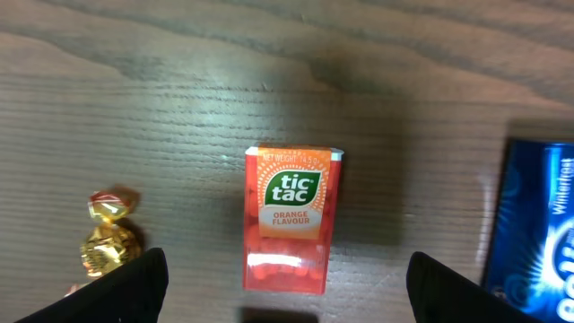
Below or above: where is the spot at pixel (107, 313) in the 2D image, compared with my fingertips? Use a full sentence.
The spot at pixel (107, 313) appears below the fingertips in the 2D image.

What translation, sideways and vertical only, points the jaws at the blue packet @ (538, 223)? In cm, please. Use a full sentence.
The sideways and vertical offset from the gripper's axis to the blue packet @ (538, 223) is 9.6 centimeters right and 0.5 centimeters up.

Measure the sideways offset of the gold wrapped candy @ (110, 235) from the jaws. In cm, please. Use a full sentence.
The side offset from the fingertips to the gold wrapped candy @ (110, 235) works out to 7.6 centimeters left.

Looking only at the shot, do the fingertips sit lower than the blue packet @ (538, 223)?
Yes.

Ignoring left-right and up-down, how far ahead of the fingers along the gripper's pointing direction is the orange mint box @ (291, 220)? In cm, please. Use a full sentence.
For the fingertips to be even with the orange mint box @ (291, 220), the arm must advance 2.7 centimeters.

